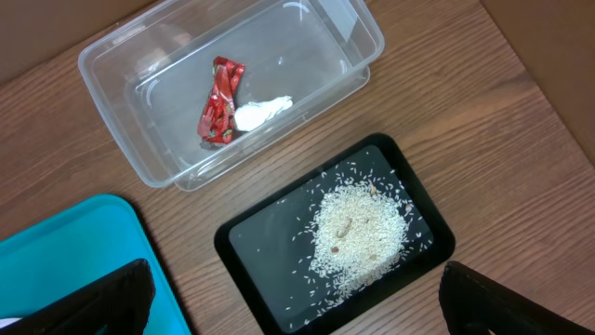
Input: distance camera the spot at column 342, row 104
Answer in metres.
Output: 0.441
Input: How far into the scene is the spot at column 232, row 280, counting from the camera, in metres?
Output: 0.405
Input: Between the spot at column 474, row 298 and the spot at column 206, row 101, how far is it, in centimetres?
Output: 39.0
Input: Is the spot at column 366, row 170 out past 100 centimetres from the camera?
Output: No
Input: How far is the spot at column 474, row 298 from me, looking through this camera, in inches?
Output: 3.0
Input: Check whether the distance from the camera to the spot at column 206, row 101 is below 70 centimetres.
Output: Yes
